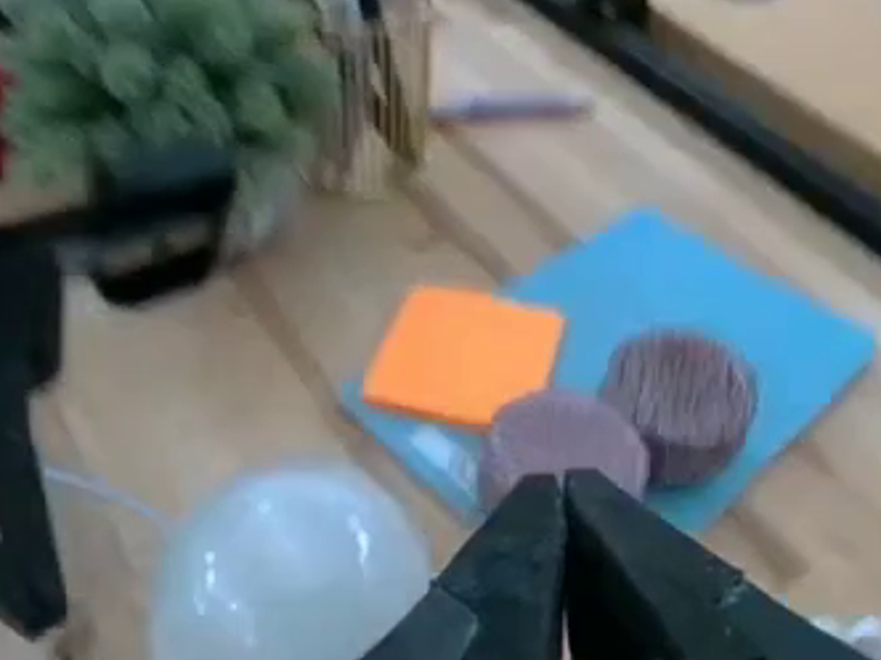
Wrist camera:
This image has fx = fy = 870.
If I tell someone standing where the camera is to look left of the orange sticky note to find the potted plant, is that correct advice? Yes
Turn this picture through a half turn: is the potted plant then on the right or left of it? Right
